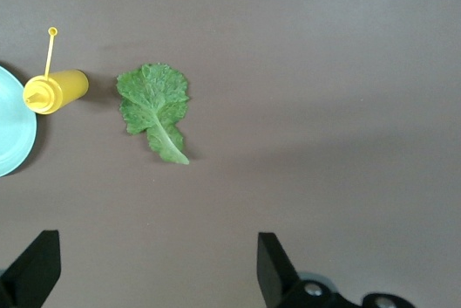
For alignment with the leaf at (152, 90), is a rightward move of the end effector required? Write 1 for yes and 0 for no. 0
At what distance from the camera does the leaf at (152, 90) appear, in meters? ~0.537 meters
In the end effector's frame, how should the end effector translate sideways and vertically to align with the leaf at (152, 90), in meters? left: 0.037 meters / up: 0.059 meters
